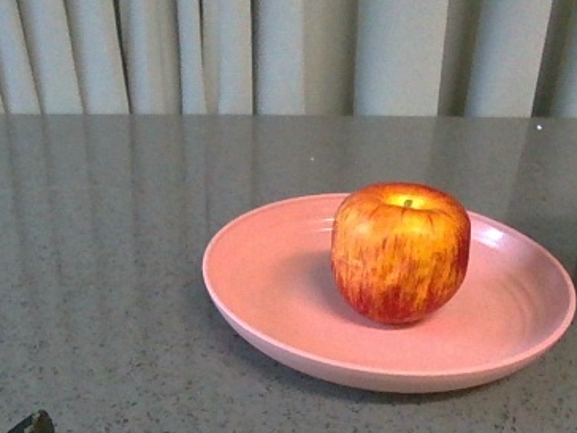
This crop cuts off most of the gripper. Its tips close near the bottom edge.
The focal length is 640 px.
By how much should the gripper move forward to bring its tips level with the apple? Give it in cm.
=> 18.3
Relative to the gripper, is the apple on the left? True or false?
=> false
